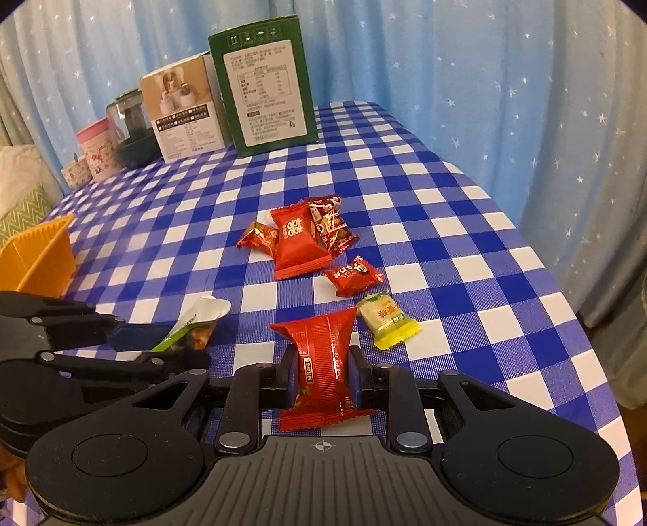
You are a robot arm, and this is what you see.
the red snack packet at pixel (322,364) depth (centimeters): 13.1
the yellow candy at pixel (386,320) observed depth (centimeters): 18.8
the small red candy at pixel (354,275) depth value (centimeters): 20.9
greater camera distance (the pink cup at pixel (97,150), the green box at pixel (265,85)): pink cup
